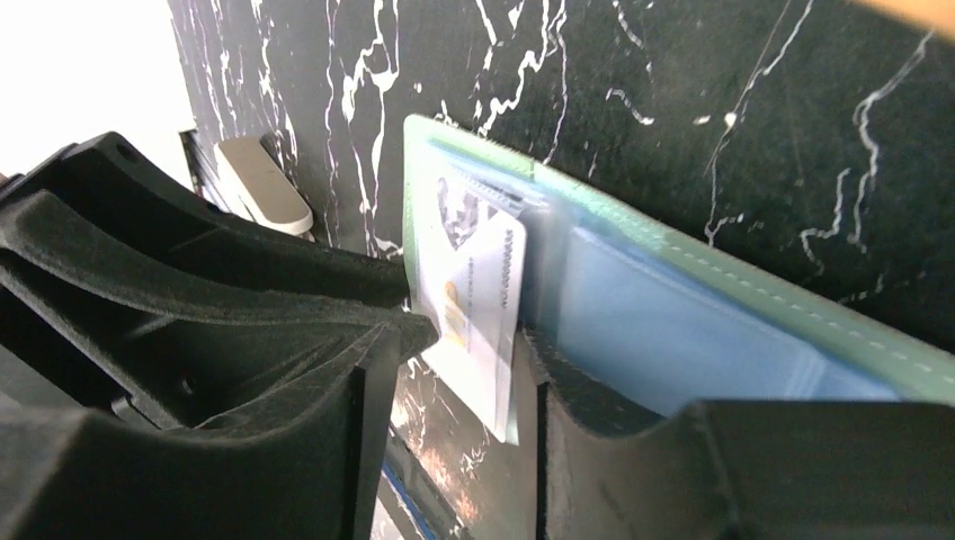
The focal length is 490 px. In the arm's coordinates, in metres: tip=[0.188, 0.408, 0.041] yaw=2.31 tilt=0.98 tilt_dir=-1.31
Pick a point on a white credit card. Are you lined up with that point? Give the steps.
White credit card: at (469, 233)
Where the gripper would land, going straight down: (480, 321)
Error right in the picture ~ -0.003 m
Error up in the picture ~ 0.029 m
Picture right, in the arm's axes = (cos(yaw), sin(yaw)) = (cos(2.31), sin(2.31)) = (-0.674, 0.739)
Picture up, in the arm's axes = (-sin(yaw), cos(yaw)) = (-0.739, -0.674)
Move = error right * picture right + error up * picture up = -0.003 * (-0.674, 0.739) + 0.029 * (-0.739, -0.674) = (-0.019, -0.022) m
New position = tip + move = (0.188, 0.408) + (-0.019, -0.022) = (0.169, 0.386) m
Length of the move = sqrt((-0.019)**2 + (-0.022)**2) = 0.029 m
Lined up (within 0.02 m)? 0.029 >= 0.02, so no
